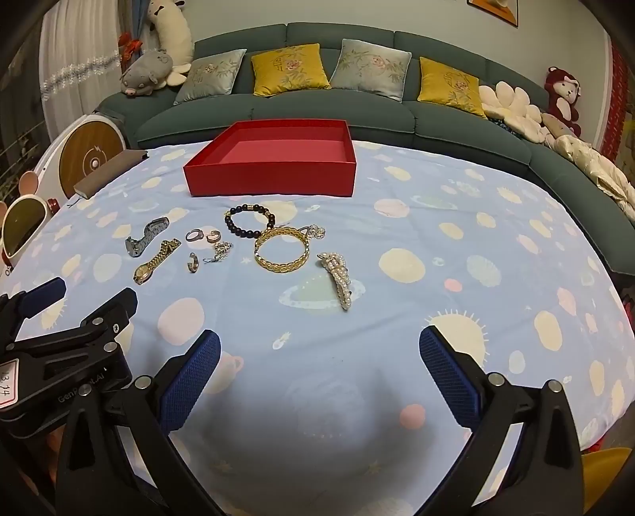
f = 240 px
Q1. From the camera, how far is pixel column 342, row 345 in cm? Digits only.
A1. 17.5

Q2. Given pixel column 307, row 445 and pixel column 398, row 251, return the one closer to the camera.
A2. pixel column 307, row 445

Q3. How far do you reckon pixel column 307, row 445 is from pixel column 174, row 202 in cm? Digits only.
A3. 35.1

Q4. Would you say pixel column 257, row 367 lies more than 40 cm from where the camera is?
A4. No

Q5. What distance separates pixel column 318, row 73 from pixel column 342, row 345 in cm? Digits only.
A5. 141.3

Q6. How far into the scene is pixel column 174, row 202, counting from the camera in cm? Digits only.
A6. 31.7

